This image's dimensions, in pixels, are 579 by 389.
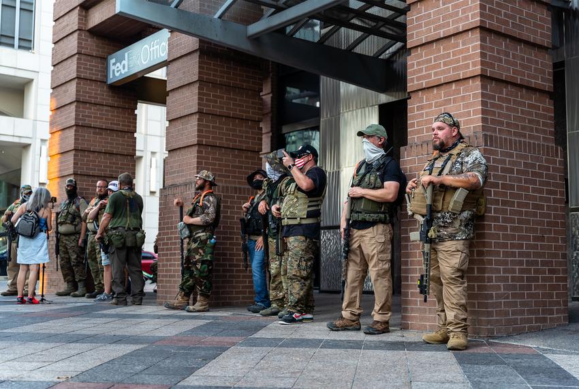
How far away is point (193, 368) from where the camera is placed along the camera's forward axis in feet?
16.5

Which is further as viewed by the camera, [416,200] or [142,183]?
[142,183]

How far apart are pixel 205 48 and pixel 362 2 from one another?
8.80 feet

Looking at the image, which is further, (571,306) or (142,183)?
(142,183)

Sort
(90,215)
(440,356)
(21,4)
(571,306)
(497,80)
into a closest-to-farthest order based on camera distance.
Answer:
1. (440,356)
2. (497,80)
3. (571,306)
4. (90,215)
5. (21,4)

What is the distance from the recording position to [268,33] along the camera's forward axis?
1064 cm

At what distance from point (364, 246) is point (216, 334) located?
1.79 meters

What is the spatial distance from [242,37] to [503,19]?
4580 mm

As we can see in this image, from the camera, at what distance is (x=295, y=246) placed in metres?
7.88

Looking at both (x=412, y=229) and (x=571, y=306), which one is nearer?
(x=412, y=229)

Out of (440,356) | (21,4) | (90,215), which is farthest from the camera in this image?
(21,4)

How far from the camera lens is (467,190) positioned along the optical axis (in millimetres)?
5965

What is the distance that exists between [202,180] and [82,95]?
6131 millimetres

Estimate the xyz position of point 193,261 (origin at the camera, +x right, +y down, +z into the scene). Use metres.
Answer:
(-1.35, 0.95, 9.45)

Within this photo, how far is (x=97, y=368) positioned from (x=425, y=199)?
3.21m

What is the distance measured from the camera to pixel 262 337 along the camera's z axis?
21.9 feet

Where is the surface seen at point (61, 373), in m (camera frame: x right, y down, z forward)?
(-1.63, 1.28, 4.80)

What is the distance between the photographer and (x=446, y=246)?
20.0 feet

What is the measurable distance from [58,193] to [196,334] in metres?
8.97

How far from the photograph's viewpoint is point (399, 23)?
11.4 metres

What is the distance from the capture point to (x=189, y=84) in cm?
1109

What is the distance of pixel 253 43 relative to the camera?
34.8 ft

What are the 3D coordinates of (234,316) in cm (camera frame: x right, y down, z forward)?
(-73, 161, 888)
